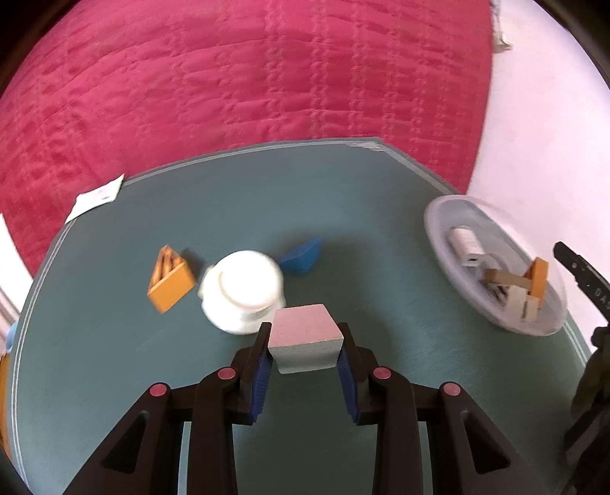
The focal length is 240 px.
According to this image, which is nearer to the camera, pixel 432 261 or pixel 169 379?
pixel 169 379

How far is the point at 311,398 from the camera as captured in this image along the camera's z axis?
0.452 feet

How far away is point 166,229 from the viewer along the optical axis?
256 millimetres

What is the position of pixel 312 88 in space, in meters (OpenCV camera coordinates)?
(0.014, -0.402, 0.414)

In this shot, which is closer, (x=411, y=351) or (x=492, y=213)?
(x=411, y=351)

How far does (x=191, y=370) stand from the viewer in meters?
0.145

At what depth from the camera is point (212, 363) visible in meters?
0.151

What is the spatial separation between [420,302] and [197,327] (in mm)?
192

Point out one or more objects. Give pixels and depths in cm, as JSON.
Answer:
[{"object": "pale pink block", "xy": [303, 337], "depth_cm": 9.8}, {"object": "blue block", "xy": [301, 257], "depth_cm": 20.0}, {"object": "orange wedge", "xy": [170, 280], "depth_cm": 16.9}, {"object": "white cup", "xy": [244, 291], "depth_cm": 15.9}, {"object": "green counter", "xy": [114, 362], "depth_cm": 13.8}]

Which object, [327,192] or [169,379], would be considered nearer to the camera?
[169,379]

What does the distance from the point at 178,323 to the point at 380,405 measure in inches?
6.65

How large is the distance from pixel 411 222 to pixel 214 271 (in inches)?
9.48

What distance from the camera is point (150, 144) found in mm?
375

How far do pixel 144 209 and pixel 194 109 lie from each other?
0.253 meters

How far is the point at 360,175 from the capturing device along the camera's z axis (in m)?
0.361

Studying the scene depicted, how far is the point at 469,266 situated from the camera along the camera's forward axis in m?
0.220

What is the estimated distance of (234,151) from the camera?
0.440 m

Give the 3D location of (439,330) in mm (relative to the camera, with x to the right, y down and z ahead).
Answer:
(113, 54, 172)
